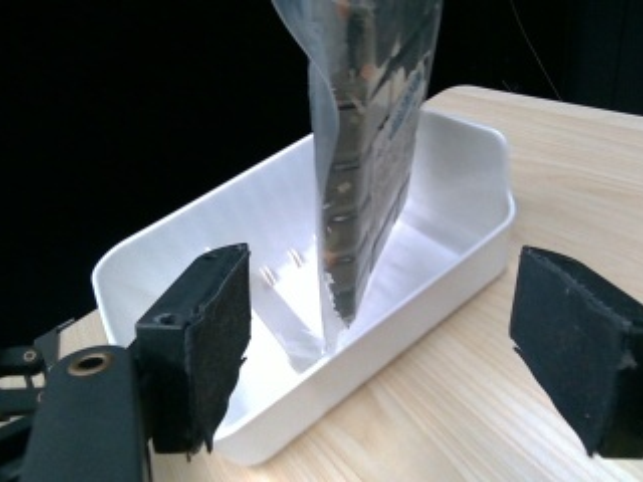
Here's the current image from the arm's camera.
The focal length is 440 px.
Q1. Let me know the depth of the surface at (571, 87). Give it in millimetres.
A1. The camera is 1216 millimetres from the surface at (571, 87).

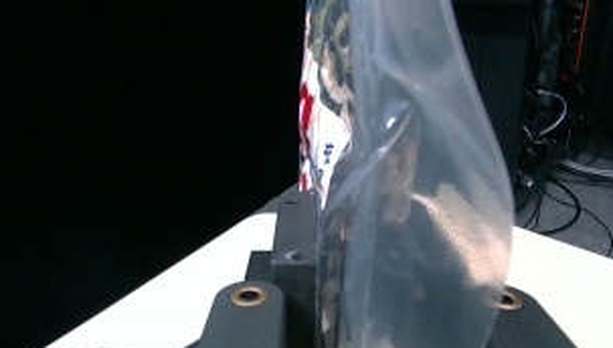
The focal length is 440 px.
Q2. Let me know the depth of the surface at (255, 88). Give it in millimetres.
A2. The camera is 1144 millimetres from the surface at (255, 88).

